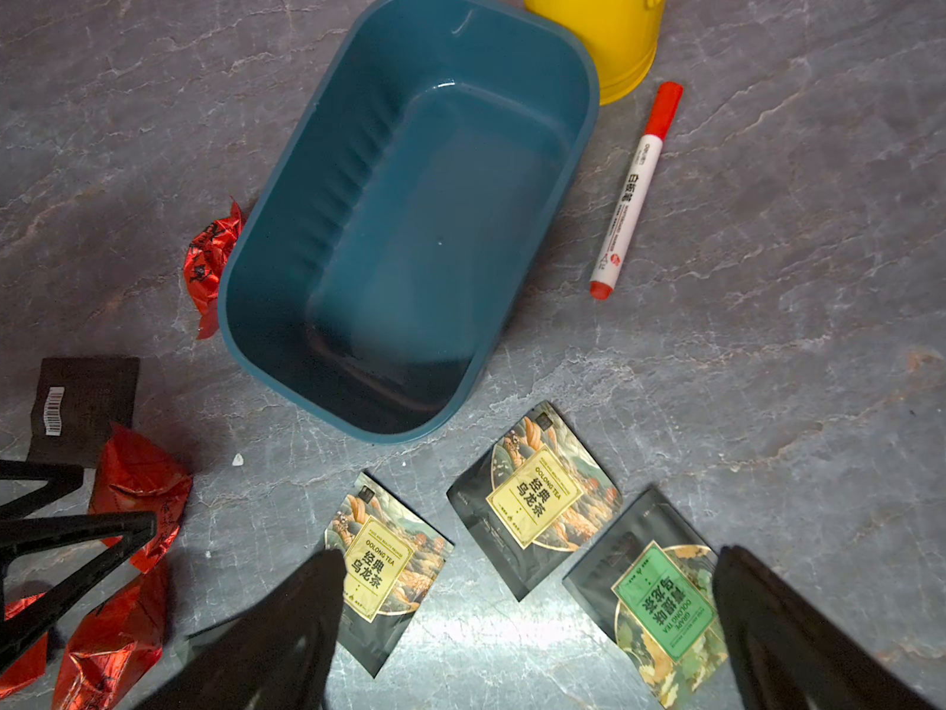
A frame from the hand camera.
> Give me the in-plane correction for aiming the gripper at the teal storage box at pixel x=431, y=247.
The end effector points straight at the teal storage box at pixel x=431, y=247 after shifting 6.9 centimetres left and 1.9 centimetres up.
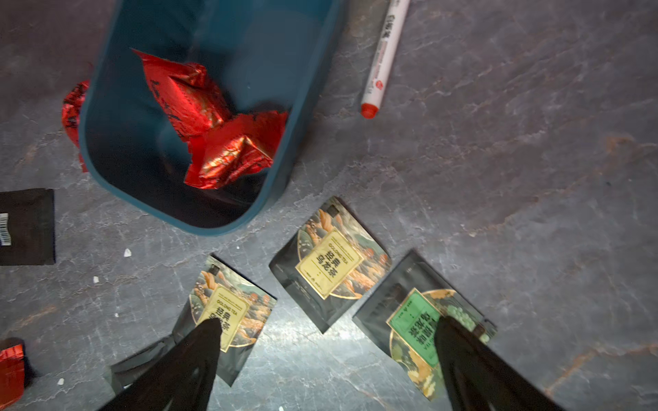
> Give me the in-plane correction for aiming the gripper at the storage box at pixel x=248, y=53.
The end effector points straight at the storage box at pixel x=248, y=53 after shifting 7.6 centimetres left and 10.7 centimetres up.
